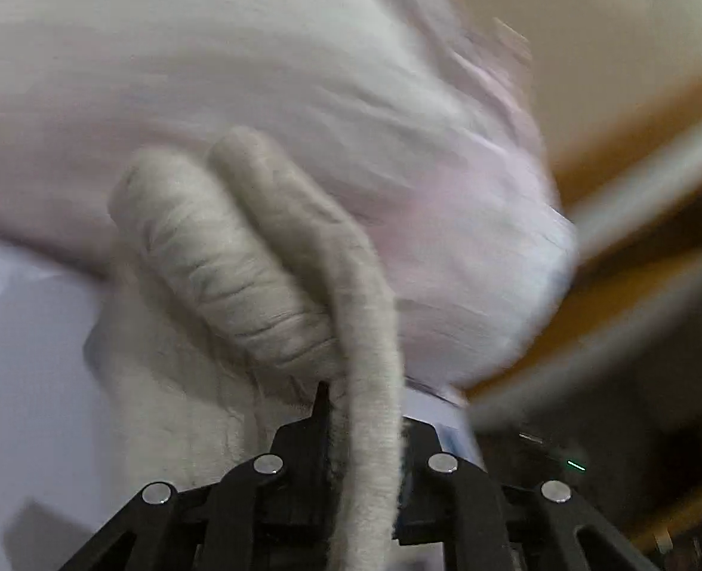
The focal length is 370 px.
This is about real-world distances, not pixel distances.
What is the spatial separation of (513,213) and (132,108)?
0.40m

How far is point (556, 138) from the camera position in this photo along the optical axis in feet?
1.77

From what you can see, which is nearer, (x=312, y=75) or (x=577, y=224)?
(x=312, y=75)

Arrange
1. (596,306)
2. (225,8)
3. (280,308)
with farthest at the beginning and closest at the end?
(596,306)
(225,8)
(280,308)

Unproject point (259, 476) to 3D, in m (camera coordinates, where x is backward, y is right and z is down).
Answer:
(-0.073, -0.021, 0.042)

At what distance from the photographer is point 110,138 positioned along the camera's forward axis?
146 millimetres

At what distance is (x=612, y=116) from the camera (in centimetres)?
49.7

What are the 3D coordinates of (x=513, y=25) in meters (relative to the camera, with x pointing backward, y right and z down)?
(-0.404, 0.236, -0.385)

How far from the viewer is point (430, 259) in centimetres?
38.0

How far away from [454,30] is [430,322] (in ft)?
1.07

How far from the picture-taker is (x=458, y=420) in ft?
2.29

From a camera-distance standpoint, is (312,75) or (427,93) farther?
(427,93)

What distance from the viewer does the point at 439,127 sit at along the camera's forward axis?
281 millimetres

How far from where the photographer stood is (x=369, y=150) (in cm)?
25.3

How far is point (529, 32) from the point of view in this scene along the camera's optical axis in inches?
16.13

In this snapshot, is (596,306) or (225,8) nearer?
(225,8)

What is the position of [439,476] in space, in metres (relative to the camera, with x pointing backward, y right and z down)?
(-0.072, 0.020, 0.042)

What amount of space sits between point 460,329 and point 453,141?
0.26 metres

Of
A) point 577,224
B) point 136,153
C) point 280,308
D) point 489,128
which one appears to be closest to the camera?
point 280,308

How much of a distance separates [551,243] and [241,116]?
18.10 inches

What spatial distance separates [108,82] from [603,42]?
2.187 feet

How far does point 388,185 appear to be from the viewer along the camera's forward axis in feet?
0.98

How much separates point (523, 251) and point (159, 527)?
0.47 metres
